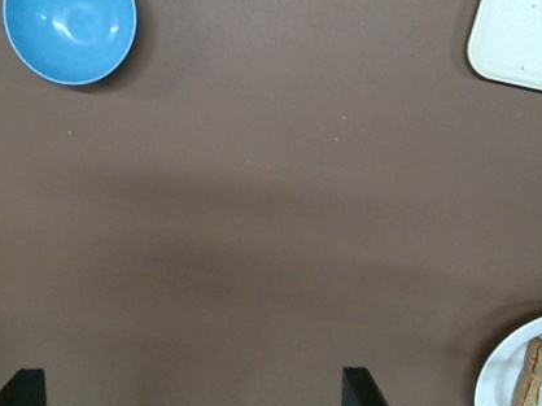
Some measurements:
The spot at 345,227 nearer to the lens than the spot at 117,60?
Answer:
no
Camera distance of the spot at 214,221, in centimeters?
Answer:
59
Could you estimate how far the spot at 71,402 is from the camera, in centimeters?
Answer:
64
How far away does the spot at 161,132 sit from the point where this was shot, in centimeters?
Answer:
56
Tell me the distance between the camera and the spot at 278,358. Report lengths in centimeters.
Answer:
64
distance from the spot at 283,90 to the spot at 278,358, in centimeters?
Answer:
33
Range to the spot at 283,90, in centimeters?
Answer:
56
